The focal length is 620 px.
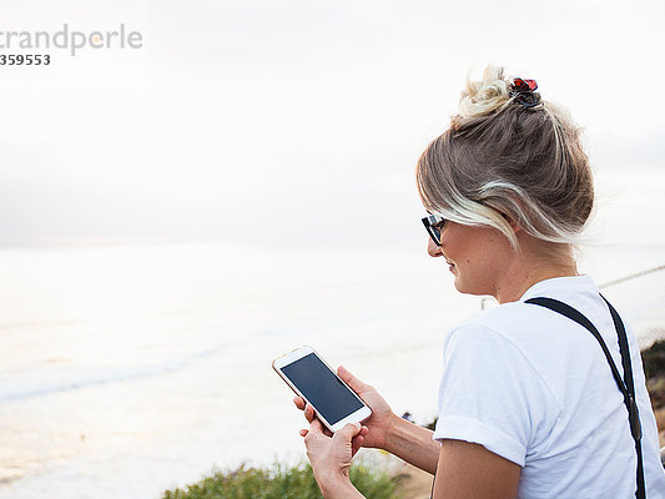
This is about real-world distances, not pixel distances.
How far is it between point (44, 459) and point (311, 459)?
1459 centimetres

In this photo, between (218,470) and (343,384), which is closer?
(343,384)

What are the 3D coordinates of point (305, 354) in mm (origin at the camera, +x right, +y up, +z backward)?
(-79, -303, -1792)

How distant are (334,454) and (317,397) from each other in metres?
0.28

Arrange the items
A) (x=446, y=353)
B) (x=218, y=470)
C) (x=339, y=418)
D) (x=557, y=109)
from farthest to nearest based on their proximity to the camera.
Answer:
(x=218, y=470)
(x=339, y=418)
(x=557, y=109)
(x=446, y=353)

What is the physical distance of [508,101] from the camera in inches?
49.5

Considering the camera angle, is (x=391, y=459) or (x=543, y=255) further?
(x=391, y=459)

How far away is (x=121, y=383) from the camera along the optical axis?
1924cm

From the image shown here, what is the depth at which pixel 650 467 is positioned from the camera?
3.89ft

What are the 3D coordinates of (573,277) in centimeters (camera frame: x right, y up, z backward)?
(46, -5, -120)

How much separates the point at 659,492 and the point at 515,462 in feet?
1.40

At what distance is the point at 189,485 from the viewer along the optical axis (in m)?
4.48

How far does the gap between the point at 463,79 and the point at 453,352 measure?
665 millimetres

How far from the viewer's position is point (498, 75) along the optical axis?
1.38m

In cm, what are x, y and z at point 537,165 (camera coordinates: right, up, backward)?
(39, 16, -118)

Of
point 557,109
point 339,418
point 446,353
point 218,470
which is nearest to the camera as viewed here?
point 446,353

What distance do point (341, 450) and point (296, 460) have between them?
390 cm

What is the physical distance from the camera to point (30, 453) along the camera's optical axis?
561 inches

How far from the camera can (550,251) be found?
1245mm

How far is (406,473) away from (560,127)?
783cm

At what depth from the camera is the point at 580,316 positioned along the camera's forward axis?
1.11 meters

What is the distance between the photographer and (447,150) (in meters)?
1.23
